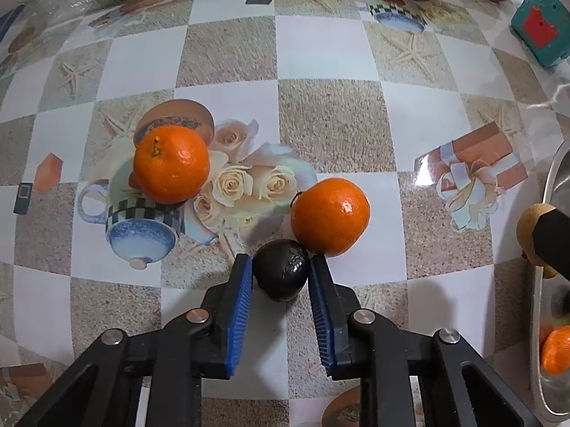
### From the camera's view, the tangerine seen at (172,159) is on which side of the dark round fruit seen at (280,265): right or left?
left

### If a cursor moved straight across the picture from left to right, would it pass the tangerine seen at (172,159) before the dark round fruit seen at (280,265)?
yes

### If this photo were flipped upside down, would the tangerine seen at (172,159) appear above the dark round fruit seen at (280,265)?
no

